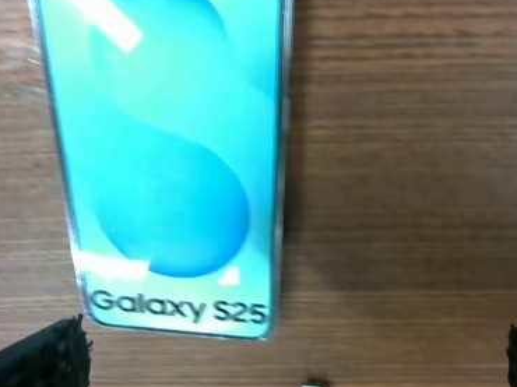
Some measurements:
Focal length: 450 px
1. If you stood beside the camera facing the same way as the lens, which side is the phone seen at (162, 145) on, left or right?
left
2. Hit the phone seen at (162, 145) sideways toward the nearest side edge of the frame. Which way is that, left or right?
left
